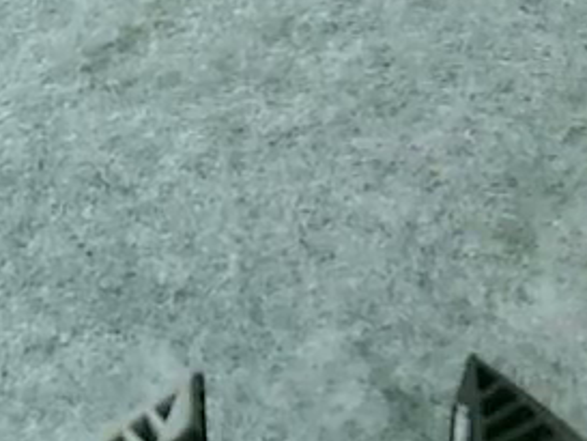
The range from the camera to the spot at column 499, row 149 is 19.8 cm.
The vector from the spot at column 499, row 149 to the spot at column 175, row 52 has a length of 8.6 cm.
From where the picture was taken, the spot at column 33, row 121 is about 24.0 cm away.
Relative to the camera, the spot at column 168, row 1 sits at a depth of 25.0 cm.
The estimated distance from the spot at column 168, row 1 to the spot at column 18, row 211 is 6.7 cm.
